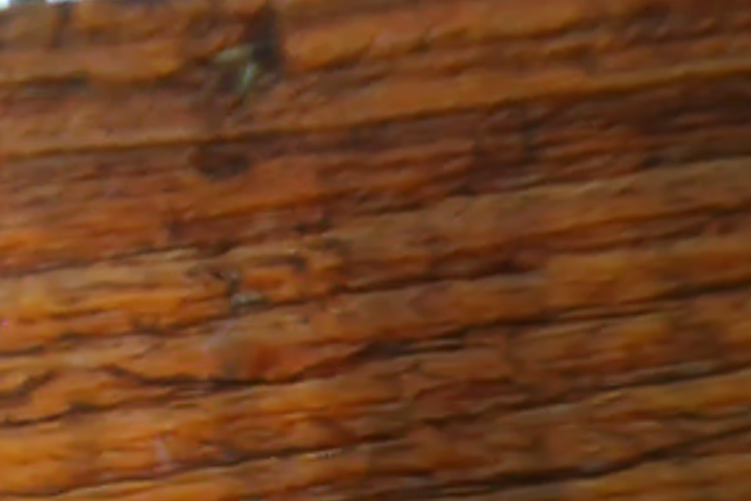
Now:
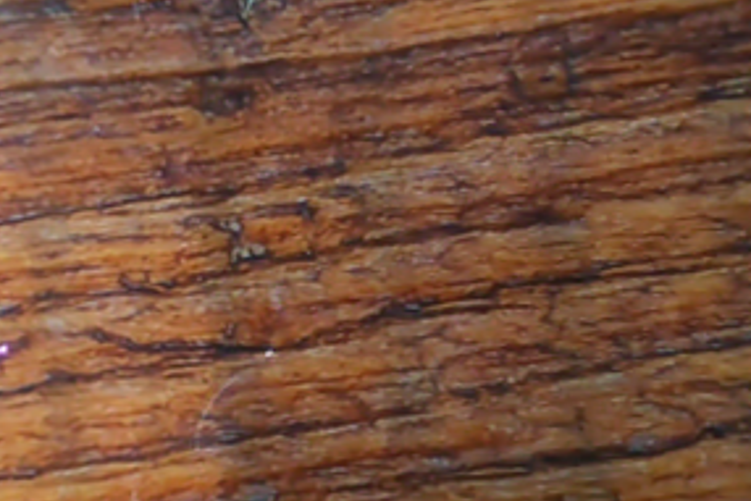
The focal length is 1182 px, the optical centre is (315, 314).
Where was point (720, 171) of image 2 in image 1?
[662, 228]
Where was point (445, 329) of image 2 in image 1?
[419, 365]
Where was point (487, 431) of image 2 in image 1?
[455, 454]
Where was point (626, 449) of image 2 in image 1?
[577, 470]
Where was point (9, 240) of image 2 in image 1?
[34, 287]
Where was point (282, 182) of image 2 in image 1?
[275, 236]
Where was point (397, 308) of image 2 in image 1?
[377, 347]
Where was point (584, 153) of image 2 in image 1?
[541, 212]
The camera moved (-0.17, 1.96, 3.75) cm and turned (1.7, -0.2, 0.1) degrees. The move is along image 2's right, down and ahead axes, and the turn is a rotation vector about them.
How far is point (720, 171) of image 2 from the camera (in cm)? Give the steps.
Match in image 1: (662, 228)
Lens distortion: small
Without the rotation = (662, 228) rotated by (-1.7, 0.2, -0.1) degrees = (666, 263)
Disparity in y = 263 - 171 = 92 px
Pixels from centre = 263 - 314 = -51 px
Depth = (focal length * move down - pixels from centre * move ahead) / disparity = (1182 * 1.96 - (-51) * 3.75) / 92 = (2316.72 - (-191.25)) / 92 = 2507.97 / 92 = 27.3 cm
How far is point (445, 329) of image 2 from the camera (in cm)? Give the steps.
Match in image 1: (419, 365)
Lens distortion: small
Without the rotation = (419, 365) rotated by (-1.7, 0.2, -0.1) degrees = (423, 400)
Disparity in y = 400 - 329 = 71 px
Pixels from centre = 400 - 314 = 86 px
Depth = (focal length * move down - pixels from centre * move ahead) / disparity = (1182 * 1.96 - 86 * 3.75) / 71 = (2316.72 - 322.5) / 71 = 1994.22 / 71 = 28.1 cm
